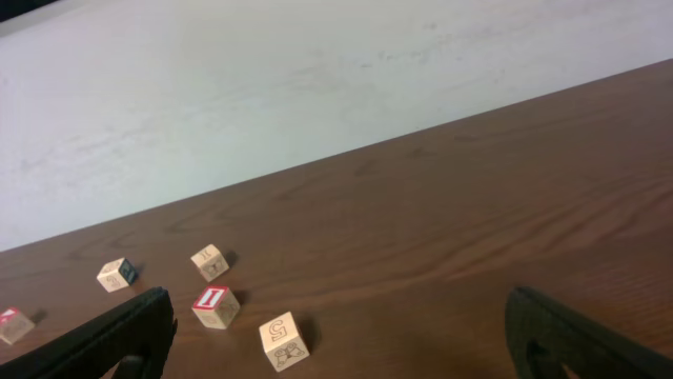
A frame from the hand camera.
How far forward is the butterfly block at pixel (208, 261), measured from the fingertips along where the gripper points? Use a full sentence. In the gripper's forward direction, the gap from the tips to the butterfly block at pixel (208, 261) measures 26.2 centimeters.
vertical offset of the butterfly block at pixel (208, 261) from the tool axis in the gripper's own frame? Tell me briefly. Go 17.8 centimeters down.
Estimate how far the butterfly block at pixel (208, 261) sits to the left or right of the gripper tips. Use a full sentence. In the left-right direction, the butterfly block at pixel (208, 261) is displaced from the claw by 15.1 centimeters to the left.
